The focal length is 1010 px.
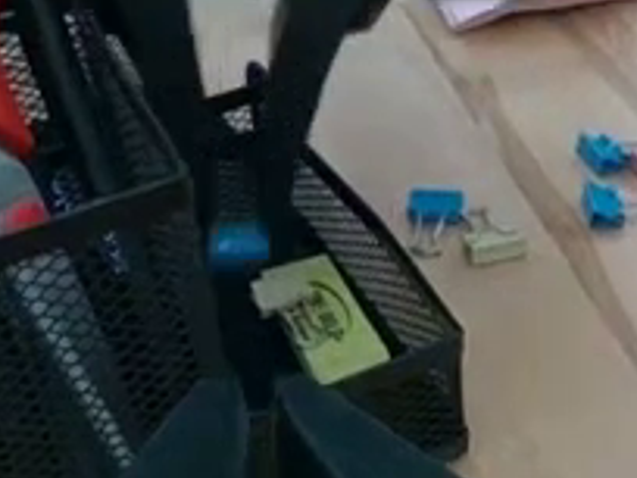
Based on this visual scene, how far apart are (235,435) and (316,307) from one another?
17.7cm

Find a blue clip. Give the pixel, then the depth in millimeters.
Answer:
[232,245], 265 millimeters

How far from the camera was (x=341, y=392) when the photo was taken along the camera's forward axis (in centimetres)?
22.7

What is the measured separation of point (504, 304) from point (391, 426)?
65 mm

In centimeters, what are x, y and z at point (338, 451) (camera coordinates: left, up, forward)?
(-0.1, -1.8, 8.6)

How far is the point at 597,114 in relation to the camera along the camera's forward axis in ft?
1.163

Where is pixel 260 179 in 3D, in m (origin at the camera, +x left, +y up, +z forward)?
(0.016, 0.016, 0.269)

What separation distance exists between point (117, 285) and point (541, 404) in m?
0.122

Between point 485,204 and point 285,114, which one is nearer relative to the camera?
point 285,114

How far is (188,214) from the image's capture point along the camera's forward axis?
0.183 meters

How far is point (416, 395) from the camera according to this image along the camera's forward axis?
235 millimetres

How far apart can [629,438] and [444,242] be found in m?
0.085

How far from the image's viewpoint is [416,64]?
39.5cm

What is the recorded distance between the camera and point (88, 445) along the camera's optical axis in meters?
0.192

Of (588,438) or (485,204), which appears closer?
(588,438)

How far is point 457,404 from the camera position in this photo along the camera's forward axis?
24.2cm

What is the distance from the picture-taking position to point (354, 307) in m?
0.263
